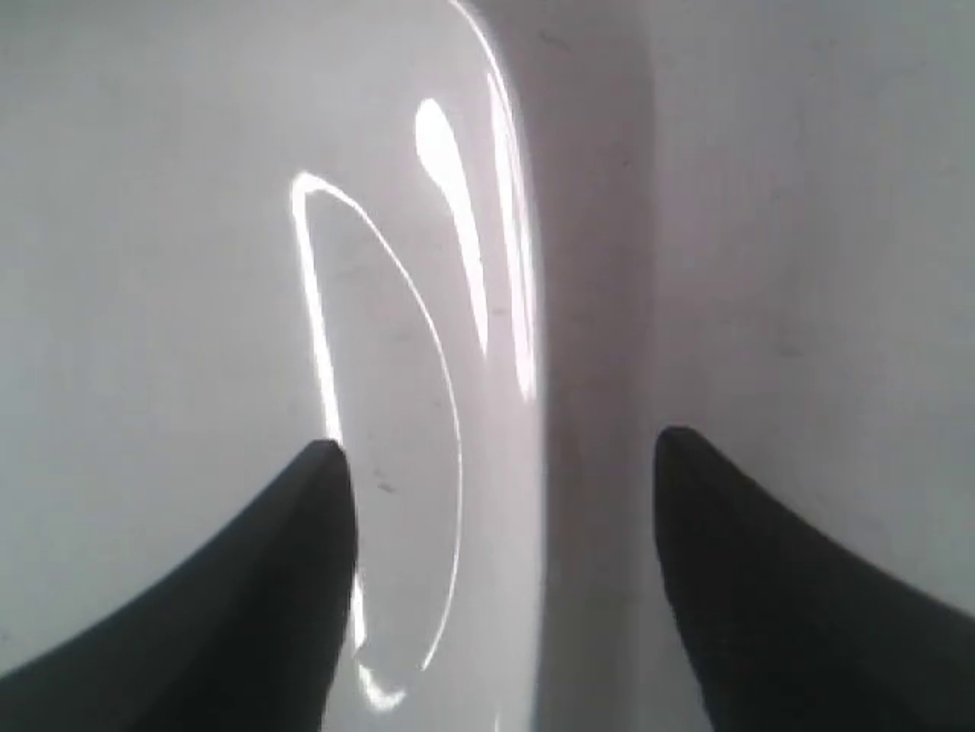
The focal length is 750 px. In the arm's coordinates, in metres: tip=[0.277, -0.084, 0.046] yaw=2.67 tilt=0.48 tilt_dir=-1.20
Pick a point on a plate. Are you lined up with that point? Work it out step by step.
Plate: at (185, 275)
Going straight down, the gripper lands at: (558, 473)
Offset right in the picture ≈ -0.105 m
Offset up in the picture ≈ 0.042 m
Picture right, in the arm's axes = (cos(yaw), sin(yaw)) = (cos(2.67), sin(2.67)) = (-0.891, 0.454)
Picture up, in the arm's axes = (-sin(yaw), cos(yaw)) = (-0.454, -0.891)
Move = offset right × picture right + offset up × picture up = -0.105 × (-0.891, 0.454) + 0.042 × (-0.454, -0.891) = (0.074, -0.085) m
Goal = tip + move = (0.277, -0.084) + (0.074, -0.085) = (0.351, -0.169) m
Length of the move = √(0.074² + (-0.085)²) = 0.113 m
Lined up (within 0.02 m)? 0.113 ≥ 0.02, so no
